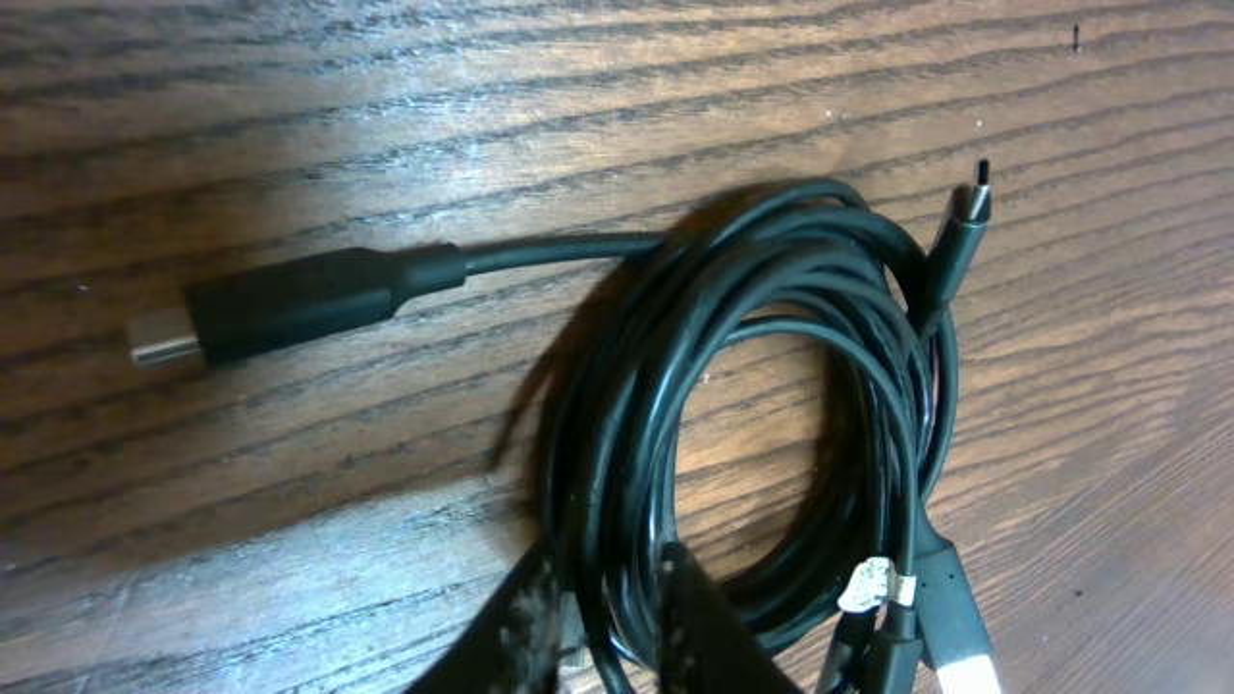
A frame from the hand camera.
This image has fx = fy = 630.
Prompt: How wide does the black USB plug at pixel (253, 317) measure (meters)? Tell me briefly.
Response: Somewhere near 0.011 m.

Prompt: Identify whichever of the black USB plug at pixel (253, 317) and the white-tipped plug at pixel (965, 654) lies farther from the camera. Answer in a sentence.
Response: The white-tipped plug sits farther back.

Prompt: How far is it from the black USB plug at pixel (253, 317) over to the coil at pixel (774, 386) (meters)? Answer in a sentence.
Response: It's about 0.104 m.

